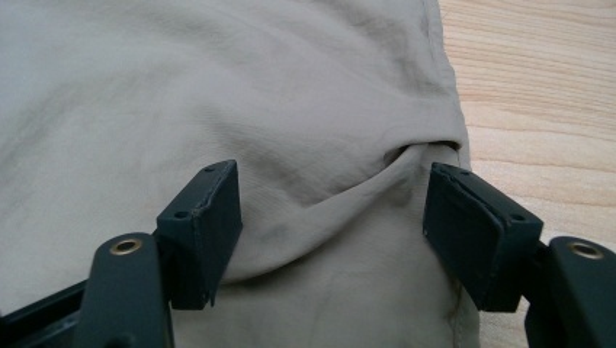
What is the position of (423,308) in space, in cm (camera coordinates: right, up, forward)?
(3.0, -3.5, 8.2)

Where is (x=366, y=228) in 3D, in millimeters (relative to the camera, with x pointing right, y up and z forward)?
(17, -16, 93)

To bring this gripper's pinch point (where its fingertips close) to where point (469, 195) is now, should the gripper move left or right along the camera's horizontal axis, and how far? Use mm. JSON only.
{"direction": "right", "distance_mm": 29}

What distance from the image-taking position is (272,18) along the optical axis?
146mm

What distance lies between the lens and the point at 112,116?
0.375ft

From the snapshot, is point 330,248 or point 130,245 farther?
point 330,248

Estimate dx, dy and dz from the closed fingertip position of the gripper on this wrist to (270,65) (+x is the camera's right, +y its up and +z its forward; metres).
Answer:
(-0.024, 0.051, 0.017)

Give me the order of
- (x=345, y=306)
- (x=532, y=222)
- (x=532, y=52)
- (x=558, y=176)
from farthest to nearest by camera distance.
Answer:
(x=532, y=52) > (x=558, y=176) > (x=345, y=306) > (x=532, y=222)

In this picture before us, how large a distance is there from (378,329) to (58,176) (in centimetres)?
10.8

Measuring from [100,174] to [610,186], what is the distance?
0.178 m

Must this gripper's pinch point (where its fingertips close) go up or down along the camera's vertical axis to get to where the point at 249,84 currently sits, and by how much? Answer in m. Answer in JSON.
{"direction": "up", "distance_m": 0.041}

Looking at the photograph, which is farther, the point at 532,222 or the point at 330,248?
the point at 330,248

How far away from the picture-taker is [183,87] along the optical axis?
12.1 centimetres

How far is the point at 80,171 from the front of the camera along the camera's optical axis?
102 mm

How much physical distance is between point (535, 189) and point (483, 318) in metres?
0.059

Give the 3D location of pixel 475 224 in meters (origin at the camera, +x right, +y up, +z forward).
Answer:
(0.038, -0.011, 0.071)

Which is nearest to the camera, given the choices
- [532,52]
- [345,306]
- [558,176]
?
[345,306]

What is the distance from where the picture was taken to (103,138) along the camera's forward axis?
10.9cm

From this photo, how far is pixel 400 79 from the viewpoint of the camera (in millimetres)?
126

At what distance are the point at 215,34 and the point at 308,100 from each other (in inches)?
2.23

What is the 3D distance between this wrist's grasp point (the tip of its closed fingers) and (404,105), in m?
0.042

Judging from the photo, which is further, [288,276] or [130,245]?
[288,276]

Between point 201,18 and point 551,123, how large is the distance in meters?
0.156

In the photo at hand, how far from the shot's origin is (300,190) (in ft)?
0.324

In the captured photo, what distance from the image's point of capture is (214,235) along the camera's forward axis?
0.073m

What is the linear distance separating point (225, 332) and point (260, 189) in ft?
0.135

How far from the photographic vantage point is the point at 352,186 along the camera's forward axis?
0.099 metres
